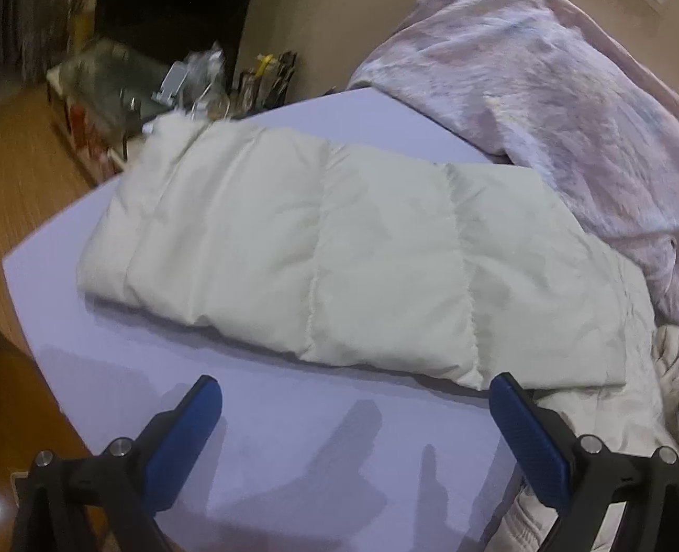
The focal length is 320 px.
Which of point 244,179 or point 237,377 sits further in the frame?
point 244,179

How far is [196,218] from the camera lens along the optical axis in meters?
0.148

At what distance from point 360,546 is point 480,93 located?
460 mm

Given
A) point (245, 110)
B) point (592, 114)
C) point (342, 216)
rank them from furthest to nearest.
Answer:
point (245, 110)
point (592, 114)
point (342, 216)

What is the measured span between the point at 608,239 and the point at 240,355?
18.42 inches

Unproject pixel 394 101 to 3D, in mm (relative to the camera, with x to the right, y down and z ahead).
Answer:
(70, -231, 376)

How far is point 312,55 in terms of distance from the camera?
624 millimetres

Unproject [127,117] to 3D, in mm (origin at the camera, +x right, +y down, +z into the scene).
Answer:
(-490, -368, 557)

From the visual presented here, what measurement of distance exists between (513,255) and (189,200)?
198 millimetres

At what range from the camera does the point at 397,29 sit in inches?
16.51

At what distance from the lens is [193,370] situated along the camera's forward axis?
13.4cm

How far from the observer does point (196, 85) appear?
55.3 cm

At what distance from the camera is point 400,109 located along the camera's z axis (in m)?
0.361

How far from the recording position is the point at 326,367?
15.4 cm

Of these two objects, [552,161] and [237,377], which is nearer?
[237,377]

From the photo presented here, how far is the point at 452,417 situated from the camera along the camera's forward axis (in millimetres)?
155

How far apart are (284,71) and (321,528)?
0.803 m

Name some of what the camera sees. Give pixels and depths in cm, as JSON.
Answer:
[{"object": "pale pink fluffy blanket", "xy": [593, 103], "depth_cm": 27.8}, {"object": "lavender table", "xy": [265, 450], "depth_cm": 12.3}, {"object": "cream quilted puffer jacket", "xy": [337, 256], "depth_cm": 17.1}, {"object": "cluttered low shelf", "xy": [159, 88], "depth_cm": 54.0}]
